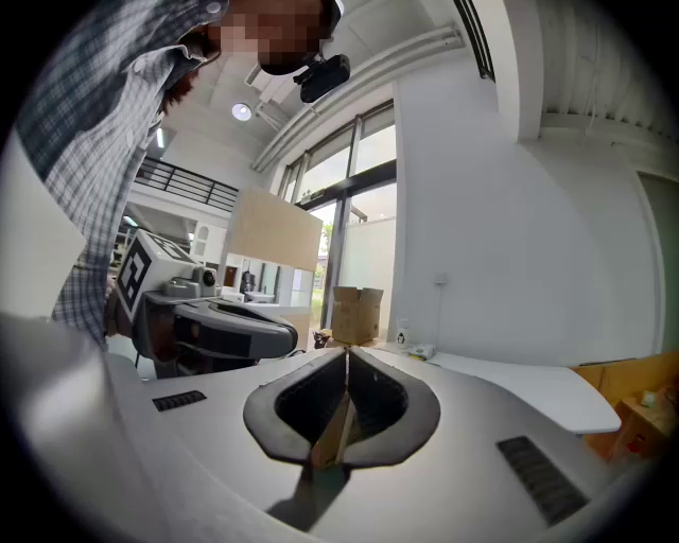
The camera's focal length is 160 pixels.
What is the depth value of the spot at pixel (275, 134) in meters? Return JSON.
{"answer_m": 3.51}
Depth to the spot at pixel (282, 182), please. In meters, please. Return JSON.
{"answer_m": 3.93}
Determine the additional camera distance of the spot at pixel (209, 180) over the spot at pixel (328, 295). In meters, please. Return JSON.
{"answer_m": 1.14}
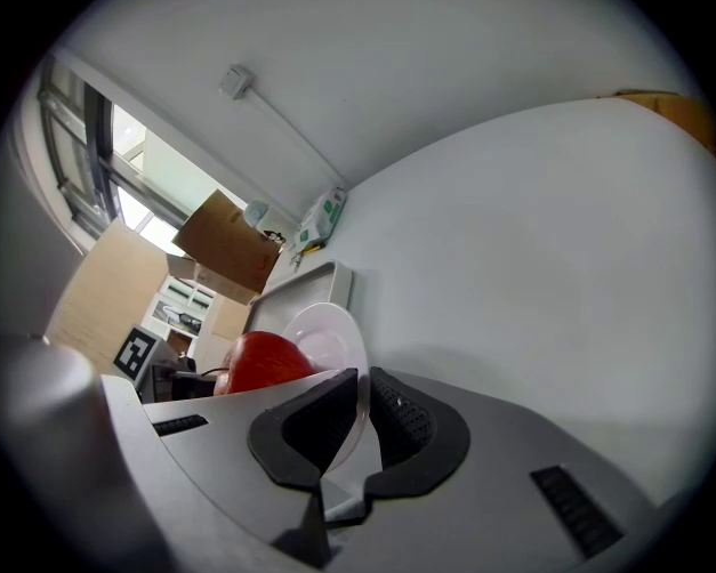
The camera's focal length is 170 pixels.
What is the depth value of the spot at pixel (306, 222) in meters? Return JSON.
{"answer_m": 0.41}
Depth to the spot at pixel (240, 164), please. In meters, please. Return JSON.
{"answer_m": 0.49}
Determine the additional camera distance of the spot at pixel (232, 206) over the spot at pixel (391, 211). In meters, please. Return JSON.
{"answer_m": 0.39}
